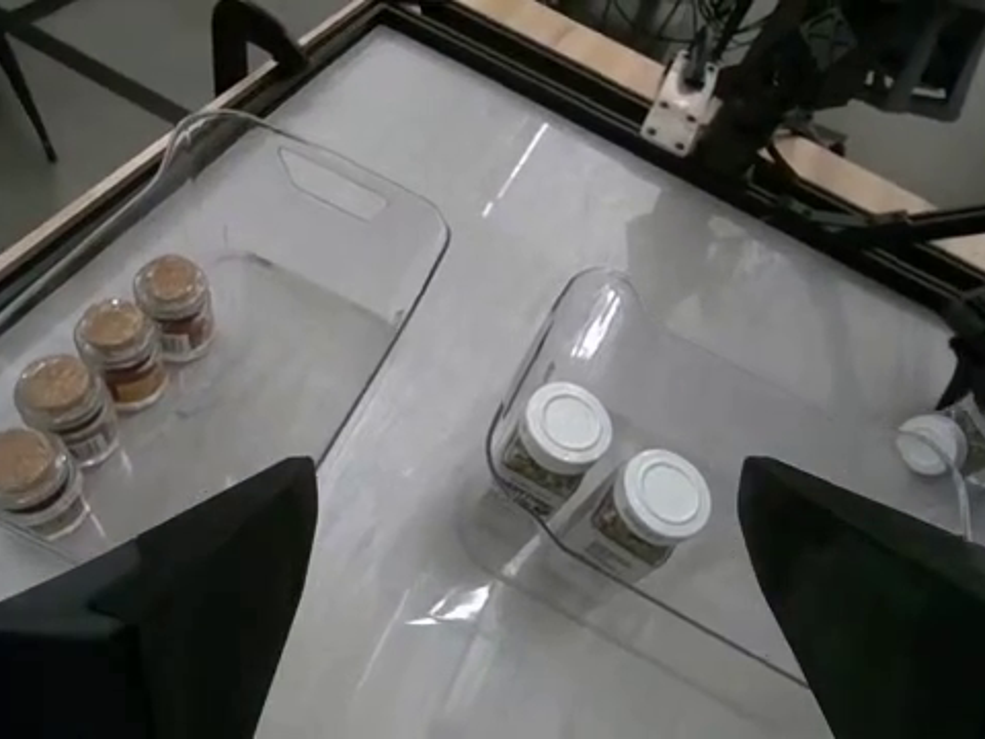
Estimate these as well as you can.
grip width for the white-lidded spice jar at (559, 442): 4 cm
required jaw opening for the cork-lidded spice jar at (115, 335): 4 cm
the white-lidded spice jar at (559, 442) depth value: 32 cm
true length of the white-lidded spice jar at (559, 442): 7 cm
